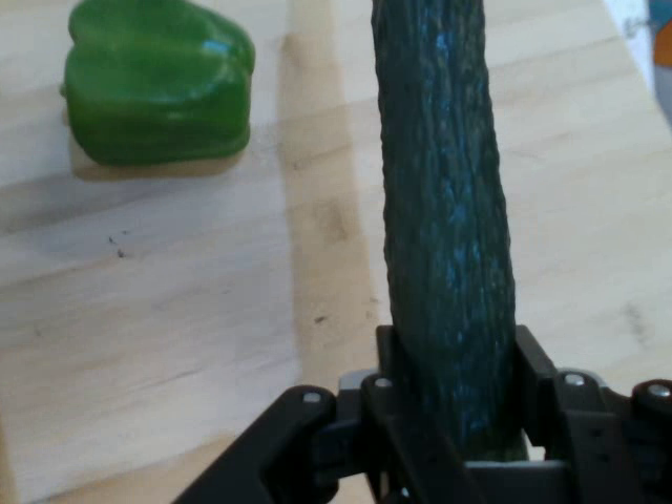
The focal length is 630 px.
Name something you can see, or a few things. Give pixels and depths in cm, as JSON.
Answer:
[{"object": "pepper", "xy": [158, 79], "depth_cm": 26.1}, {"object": "cucumber", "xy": [445, 200], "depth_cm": 15.9}]

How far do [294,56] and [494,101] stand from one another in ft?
0.369

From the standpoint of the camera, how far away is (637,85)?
372mm

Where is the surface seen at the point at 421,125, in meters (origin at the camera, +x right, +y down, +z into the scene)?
(0.022, -0.032, 0.162)

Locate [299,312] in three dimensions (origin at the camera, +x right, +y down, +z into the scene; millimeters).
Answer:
(-18, 29, 305)

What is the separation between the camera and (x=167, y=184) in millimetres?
315

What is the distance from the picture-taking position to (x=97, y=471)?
0.274 metres

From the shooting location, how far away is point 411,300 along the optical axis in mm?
162

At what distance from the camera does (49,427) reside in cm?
27.7

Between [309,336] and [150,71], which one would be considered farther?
[309,336]

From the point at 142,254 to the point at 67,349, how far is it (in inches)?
2.10

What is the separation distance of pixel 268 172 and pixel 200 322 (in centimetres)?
8.3

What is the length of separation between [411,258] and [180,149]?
0.527ft

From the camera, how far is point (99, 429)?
0.279m

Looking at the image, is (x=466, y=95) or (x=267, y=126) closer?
(x=466, y=95)

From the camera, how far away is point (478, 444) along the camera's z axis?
0.510 feet

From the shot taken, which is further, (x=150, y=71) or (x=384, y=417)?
(x=150, y=71)

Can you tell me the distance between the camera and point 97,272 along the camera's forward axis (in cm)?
29.9
